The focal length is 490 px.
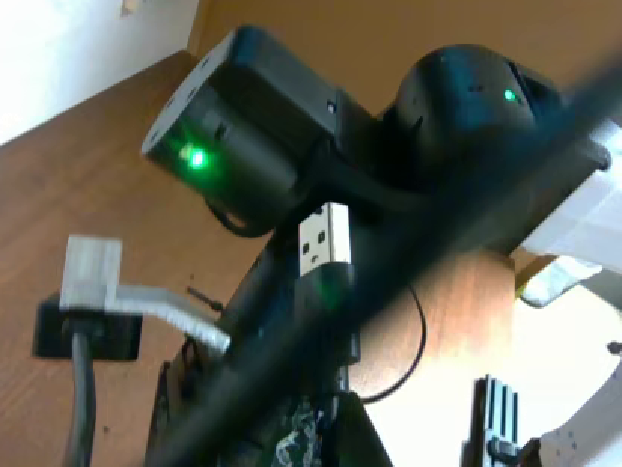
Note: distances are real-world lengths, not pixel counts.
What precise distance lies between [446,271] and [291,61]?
731 millimetres

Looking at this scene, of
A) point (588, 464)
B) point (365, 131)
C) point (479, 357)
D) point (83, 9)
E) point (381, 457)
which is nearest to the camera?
point (381, 457)

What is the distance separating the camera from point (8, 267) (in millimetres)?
551

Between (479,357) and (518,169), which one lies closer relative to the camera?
(518,169)

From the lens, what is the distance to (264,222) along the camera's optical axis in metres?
0.212

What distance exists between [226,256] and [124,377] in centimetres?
22.0

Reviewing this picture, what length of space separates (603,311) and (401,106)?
2.963 meters

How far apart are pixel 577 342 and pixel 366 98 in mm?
2048

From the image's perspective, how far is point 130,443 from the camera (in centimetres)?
48.1

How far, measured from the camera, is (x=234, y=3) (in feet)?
3.000

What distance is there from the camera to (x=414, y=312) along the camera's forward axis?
77.1 centimetres

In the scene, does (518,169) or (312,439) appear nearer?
(312,439)

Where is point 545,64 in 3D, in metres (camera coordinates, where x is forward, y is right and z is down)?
(0.777, 0.382, -0.276)

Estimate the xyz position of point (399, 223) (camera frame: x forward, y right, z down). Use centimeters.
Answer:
(19.2, 3.5, -0.4)

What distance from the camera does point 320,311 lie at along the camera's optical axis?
3.92 inches

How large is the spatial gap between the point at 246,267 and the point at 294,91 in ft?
1.692

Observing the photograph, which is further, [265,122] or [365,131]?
[365,131]

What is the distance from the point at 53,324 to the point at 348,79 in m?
0.800

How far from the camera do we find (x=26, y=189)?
0.628 meters

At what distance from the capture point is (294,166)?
0.203 metres

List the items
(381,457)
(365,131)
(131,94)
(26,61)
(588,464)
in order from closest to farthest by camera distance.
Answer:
(381,457)
(365,131)
(588,464)
(26,61)
(131,94)

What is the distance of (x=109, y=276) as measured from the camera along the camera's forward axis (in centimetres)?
20.3

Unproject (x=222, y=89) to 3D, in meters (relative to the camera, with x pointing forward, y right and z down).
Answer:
(0.183, -0.032, -0.053)
